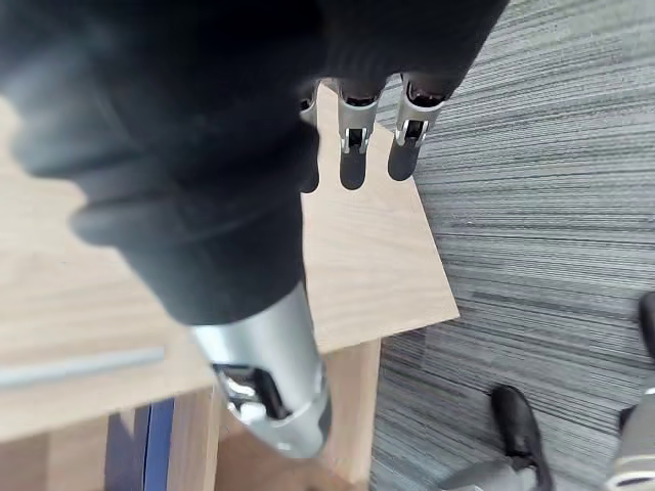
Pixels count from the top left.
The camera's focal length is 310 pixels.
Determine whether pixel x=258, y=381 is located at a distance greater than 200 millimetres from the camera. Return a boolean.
False
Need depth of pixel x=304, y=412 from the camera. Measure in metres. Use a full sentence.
Along the camera's viewing axis, pixel x=304, y=412 is 0.075 metres out.
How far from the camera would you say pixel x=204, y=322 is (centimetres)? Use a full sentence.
Measured from the camera, pixel x=204, y=322 is 6.2 centimetres away.
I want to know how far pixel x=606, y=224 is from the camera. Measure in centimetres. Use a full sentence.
Relative to the camera, pixel x=606, y=224 sits at a depth of 52.1 centimetres.
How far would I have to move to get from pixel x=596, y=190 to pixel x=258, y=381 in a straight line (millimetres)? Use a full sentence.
Taking depth into account, pixel x=596, y=190 and pixel x=258, y=381 are 694 millimetres apart.
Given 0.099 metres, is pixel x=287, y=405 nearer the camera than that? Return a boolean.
True
